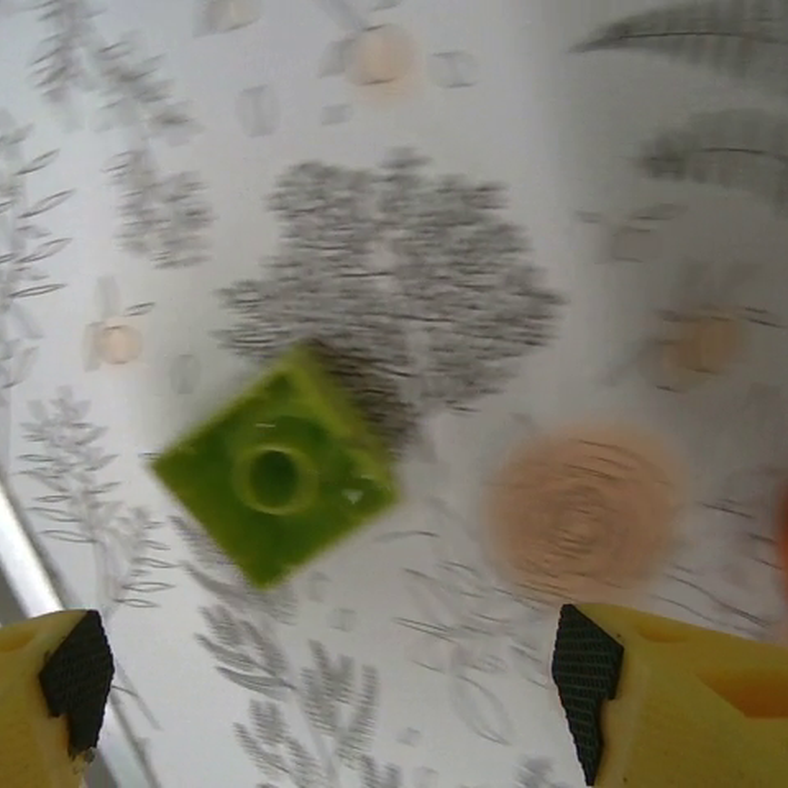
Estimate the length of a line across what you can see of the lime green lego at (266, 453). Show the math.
True span ~ 3.0 cm
Edge pixels: (228, 406), (335, 539)
Apparent span = sqrt((335 - 228)**2 + (539 - 406)**2) = 171 px
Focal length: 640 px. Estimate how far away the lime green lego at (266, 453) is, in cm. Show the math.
Depth = focal length * true span / apparent span = 640 * 3.0 / 171 = 11.2 cm
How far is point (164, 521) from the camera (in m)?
0.138
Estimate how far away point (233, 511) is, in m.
0.114
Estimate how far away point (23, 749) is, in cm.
6.8
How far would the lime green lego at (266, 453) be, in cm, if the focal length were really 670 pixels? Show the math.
Depth = focal length * true span / apparent span = 670 * 3.0 / 171 = 11.8 cm
